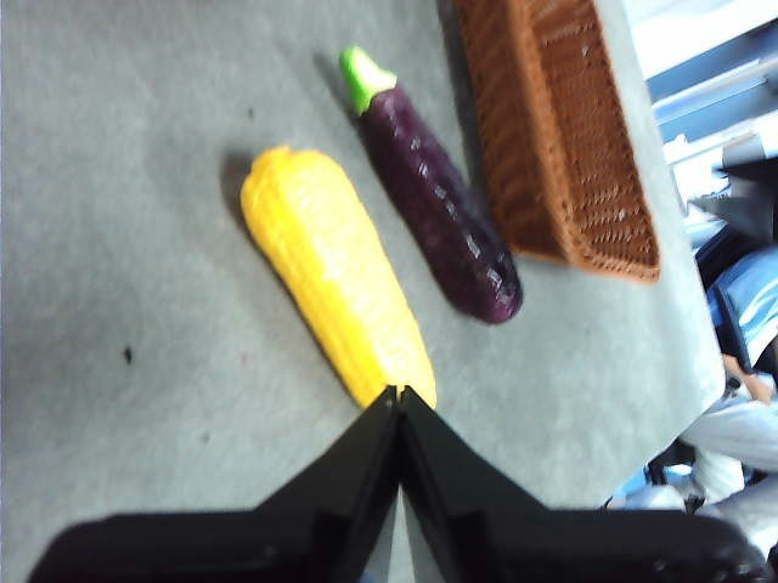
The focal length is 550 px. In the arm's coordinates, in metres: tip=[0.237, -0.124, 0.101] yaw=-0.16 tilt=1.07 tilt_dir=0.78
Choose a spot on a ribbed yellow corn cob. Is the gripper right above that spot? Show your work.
Ribbed yellow corn cob: at (309, 221)
Where the gripper would land: (200, 448)
Error right in the picture ≈ 0.011 m
Error up in the picture ≈ 0.081 m
Picture right, in the arm's axes = (cos(yaw), sin(yaw)) = (cos(-0.16), sin(-0.16)) = (0.987, -0.159)
Picture up, in the arm's axes = (-sin(yaw), cos(yaw)) = (0.159, 0.987)
Move = error right * picture right + error up * picture up = 0.011 * (0.987, -0.159) + 0.081 * (0.159, 0.987) = (0.024, 0.078) m
New position = tip + move = (0.237, -0.124) + (0.024, 0.078) = (0.261, -0.046) m
Distance to move = sqrt(0.024^2 + 0.078^2) = 0.082 m
Lined up (within 0.02 m)? 0.082 >= 0.02, so no
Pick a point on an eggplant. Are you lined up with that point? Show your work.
Eggplant: at (466, 252)
Where the gripper would land: (200, 448)
Error right in the picture ≈ 0.124 m
Error up in the picture ≈ 0.116 m
Picture right, in the arm's axes = (cos(yaw), sin(yaw)) = (cos(-0.16), sin(-0.16)) = (0.987, -0.159)
Picture up, in the arm's axes = (-sin(yaw), cos(yaw)) = (0.159, 0.987)
Move = error right * picture right + error up * picture up = 0.124 * (0.987, -0.159) + 0.116 * (0.159, 0.987) = (0.141, 0.095) m
New position = tip + move = (0.237, -0.124) + (0.141, 0.095) = (0.378, -0.029) m
Distance to move = sqrt(0.141^2 + 0.095^2) = 0.170 m
Lined up (within 0.02 m)? 0.170 >= 0.02, so no
